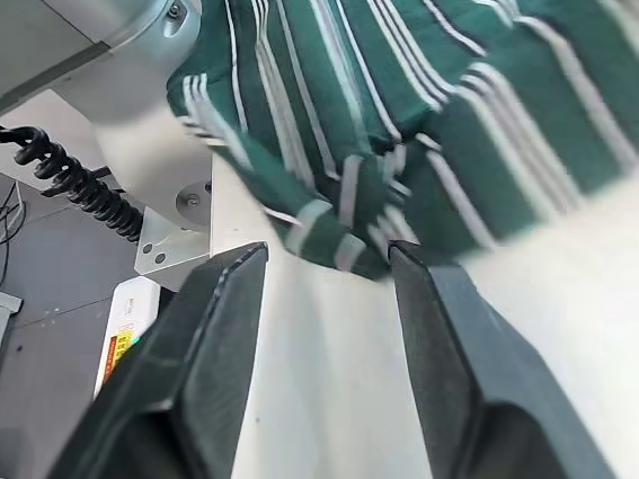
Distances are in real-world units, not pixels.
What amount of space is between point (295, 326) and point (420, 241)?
0.171 feet

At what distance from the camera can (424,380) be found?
0.07m

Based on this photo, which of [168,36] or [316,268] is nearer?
[316,268]

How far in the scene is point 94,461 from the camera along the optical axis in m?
0.05

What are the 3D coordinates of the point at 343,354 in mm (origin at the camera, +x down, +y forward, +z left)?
(38, 112, -8)

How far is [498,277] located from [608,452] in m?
0.05

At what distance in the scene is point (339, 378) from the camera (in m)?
0.11

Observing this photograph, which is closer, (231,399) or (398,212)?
(231,399)

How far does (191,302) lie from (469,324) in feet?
0.17

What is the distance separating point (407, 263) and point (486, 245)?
0.04 metres

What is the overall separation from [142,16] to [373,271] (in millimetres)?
154

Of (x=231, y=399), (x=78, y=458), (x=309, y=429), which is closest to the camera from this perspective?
(x=78, y=458)

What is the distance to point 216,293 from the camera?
0.07 m

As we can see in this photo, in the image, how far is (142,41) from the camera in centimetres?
17.2

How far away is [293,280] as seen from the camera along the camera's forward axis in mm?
126

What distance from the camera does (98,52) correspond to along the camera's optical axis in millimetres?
157

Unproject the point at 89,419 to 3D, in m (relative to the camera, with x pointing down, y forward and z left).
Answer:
(0.027, 0.051, 0.034)

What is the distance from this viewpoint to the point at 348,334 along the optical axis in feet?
0.37

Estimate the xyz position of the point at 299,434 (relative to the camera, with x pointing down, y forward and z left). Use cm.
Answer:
(6.1, 10.6, 0.6)

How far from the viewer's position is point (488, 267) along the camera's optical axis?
0.11 metres

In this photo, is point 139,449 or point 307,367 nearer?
point 139,449

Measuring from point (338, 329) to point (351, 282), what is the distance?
0.02 metres

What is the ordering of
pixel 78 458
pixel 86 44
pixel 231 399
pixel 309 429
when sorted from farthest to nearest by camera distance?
1. pixel 86 44
2. pixel 309 429
3. pixel 231 399
4. pixel 78 458
